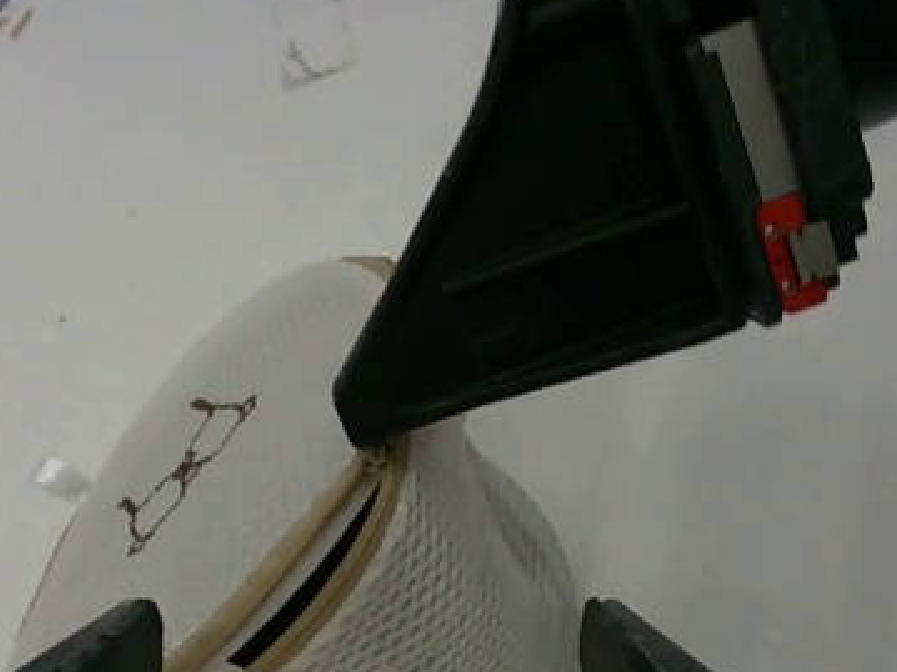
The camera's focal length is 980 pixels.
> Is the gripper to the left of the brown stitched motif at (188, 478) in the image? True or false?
false
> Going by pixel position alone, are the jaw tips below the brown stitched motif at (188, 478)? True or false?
true
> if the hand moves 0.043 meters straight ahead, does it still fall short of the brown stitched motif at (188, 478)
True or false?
true
